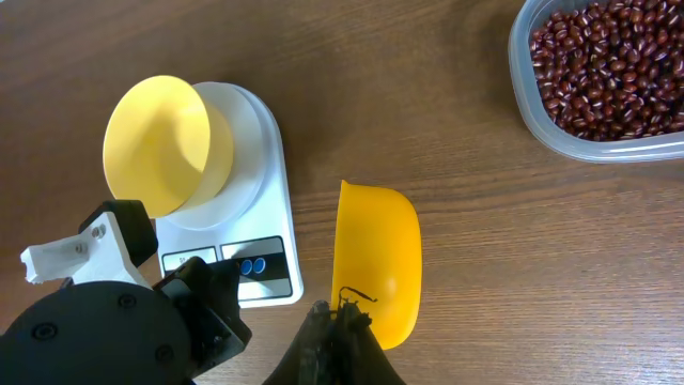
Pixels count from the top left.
please estimate depth for the point at [457, 338]
Answer in millimetres. Answer in JSON.
Answer: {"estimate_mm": 273}
What is the depth separation between the point at [445, 358] and the point at [278, 356], the farther of the two, in millimetres? Answer in JSON.
Answer: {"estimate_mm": 50}
How much is the distance from the point at [179, 137] to the point at [457, 338], in millimetres? Answer in JSON.
Answer: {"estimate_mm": 306}
The point at [179, 137] vs the point at [366, 228], which is nearer the lens? Answer in JSON.
Answer: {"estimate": "point at [366, 228]"}
Can you tell how far the point at [362, 313] is from the camera, in millimetres? Answer in JSON.
Answer: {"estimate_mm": 83}
